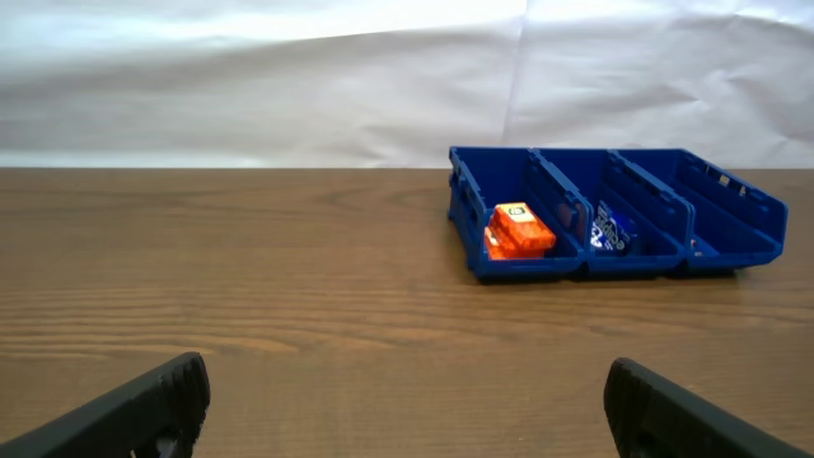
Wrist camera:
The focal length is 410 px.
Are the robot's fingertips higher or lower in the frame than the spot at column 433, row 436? higher
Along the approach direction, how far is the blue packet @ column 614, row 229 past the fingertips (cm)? 32.1 cm
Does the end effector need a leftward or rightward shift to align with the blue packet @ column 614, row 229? right
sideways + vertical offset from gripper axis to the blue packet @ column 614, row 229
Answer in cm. right 20.3 cm / down 11.5 cm
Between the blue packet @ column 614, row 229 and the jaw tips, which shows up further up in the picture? the blue packet @ column 614, row 229
